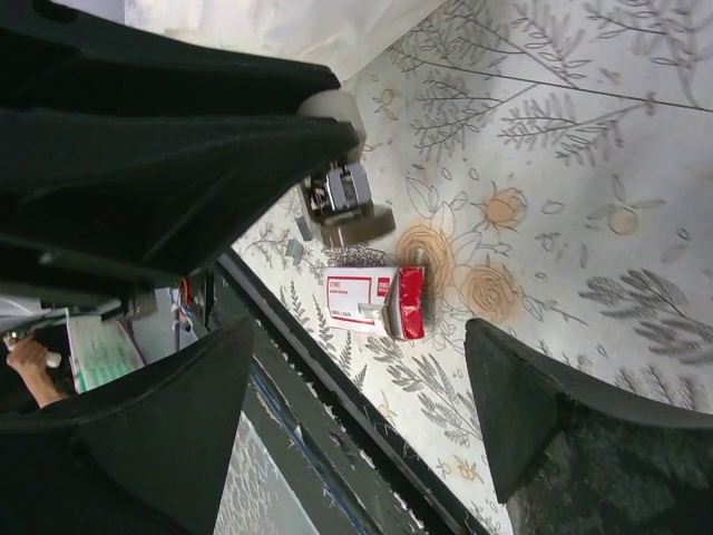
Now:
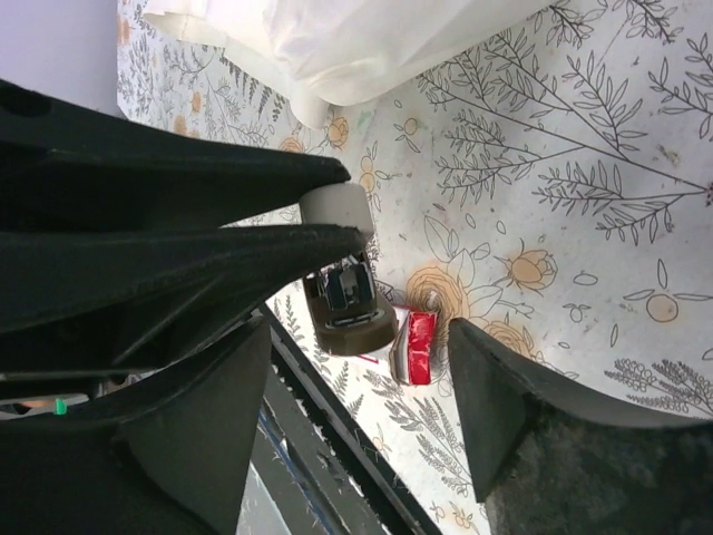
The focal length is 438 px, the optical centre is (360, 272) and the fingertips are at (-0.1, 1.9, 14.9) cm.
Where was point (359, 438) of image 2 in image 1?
[368, 415]
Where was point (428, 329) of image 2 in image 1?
[417, 282]
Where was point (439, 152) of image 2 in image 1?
[413, 115]
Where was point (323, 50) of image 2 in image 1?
[299, 30]
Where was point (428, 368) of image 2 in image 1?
[420, 321]
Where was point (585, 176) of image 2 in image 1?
[541, 110]
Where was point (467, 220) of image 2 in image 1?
[443, 174]
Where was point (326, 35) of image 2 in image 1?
[301, 15]
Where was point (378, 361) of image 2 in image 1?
[374, 322]
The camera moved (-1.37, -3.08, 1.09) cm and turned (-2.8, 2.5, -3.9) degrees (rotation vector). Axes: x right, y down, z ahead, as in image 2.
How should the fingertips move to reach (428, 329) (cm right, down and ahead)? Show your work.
Match in image 1: (417, 282)
Lens distortion: small
Corrected for the turn = (417, 282) rotated by (2.8, -2.5, 3.9) degrees = (398, 264)
Shift in y = 264 - 329 = -65 px
Pixels from centre = 264 - 272 = -8 px
Depth = (focal length · move down - pixels from centre · move ahead) / shift = (438 · (-3.08) - (-8) · 1.09) / (-65) = (-1349.04 - (-8.72)) / (-65) = -1340.32 / (-65) = 20.6 cm
Right of the camera = (x - centre x) · depth / focal length = (428 - 360) · 20.6 / 438 = 3.2 cm
Down from the camera = (y - centre y) · depth / focal length = (329 - 272) · 20.6 / 438 = 2.7 cm
From the fingertips = (right, down, depth) - fingertips = (3.2, 2.7, 20.6) - (-0.1, 1.9, 14.9) = (3.3, 0.8, 5.7) cm
Between the fingers? no
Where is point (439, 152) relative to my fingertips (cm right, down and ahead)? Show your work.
Match in image 1: (413, 115)
Lens distortion: small
Corrected for the turn = (413, 115) rotated by (2.8, -2.5, 3.9) degrees = (406, 95)
Shift in y = 95 - 152 = -57 px
Pixels from centre = 95 - 272 = -177 px
Depth = (focal length · move down - pixels from centre · move ahead) / shift = (438 · (-3.08) - (-177) · 1.09) / (-57) = (-1349.04 - (-192.93)) / (-57) = -1156.11 / (-57) = 20.3 cm
Right of the camera = (x - centre x) · depth / focal length = (439 - 360) · 20.3 / 438 = 3.7 cm
Down from the camera = (y - centre y) · depth / focal length = (152 - 272) · 20.3 / 438 = -5.6 cm
From the fingertips = (right, down, depth) - fingertips = (3.7, -5.6, 20.3) - (-0.1, 1.9, 14.9) = (3.8, -7.5, 5.4) cm
Between the fingers? no
